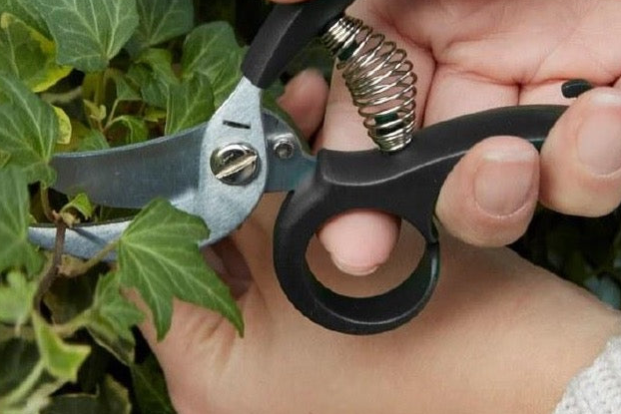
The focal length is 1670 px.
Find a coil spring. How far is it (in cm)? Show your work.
Location: (375, 80)
Edges: (342, 15), (405, 146)
Size in pixels = sqrt((405 - 342)^2 + (146 - 15)^2) = 145 px
Physical size ≈ 3.1 cm
Depth = focal length * physical size / size in pixels = 1670 * 3.1 / 145 = 35.7 cm
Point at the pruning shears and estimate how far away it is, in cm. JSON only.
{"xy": [384, 104], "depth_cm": 35.7}
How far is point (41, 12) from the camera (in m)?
0.353
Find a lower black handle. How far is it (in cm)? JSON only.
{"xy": [411, 204], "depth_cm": 36.4}
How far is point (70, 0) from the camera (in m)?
0.355
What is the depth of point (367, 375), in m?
0.399
